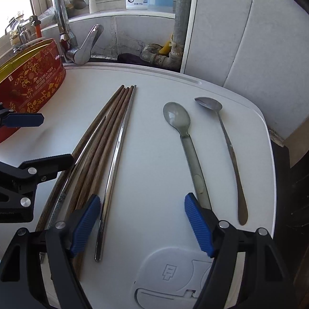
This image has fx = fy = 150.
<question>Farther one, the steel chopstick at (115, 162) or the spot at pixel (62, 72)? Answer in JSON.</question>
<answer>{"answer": "spot at pixel (62, 72)"}</answer>
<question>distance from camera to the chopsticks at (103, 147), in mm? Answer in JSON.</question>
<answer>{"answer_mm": 146}</answer>
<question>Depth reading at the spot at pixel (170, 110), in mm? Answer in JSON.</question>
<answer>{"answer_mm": 179}</answer>
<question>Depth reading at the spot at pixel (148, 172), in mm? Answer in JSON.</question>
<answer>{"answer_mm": 137}</answer>
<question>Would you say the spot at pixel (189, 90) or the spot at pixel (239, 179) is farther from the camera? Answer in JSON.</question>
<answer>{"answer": "spot at pixel (189, 90)"}</answer>
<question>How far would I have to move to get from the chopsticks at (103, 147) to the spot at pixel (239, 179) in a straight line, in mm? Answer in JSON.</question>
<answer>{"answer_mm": 147}</answer>
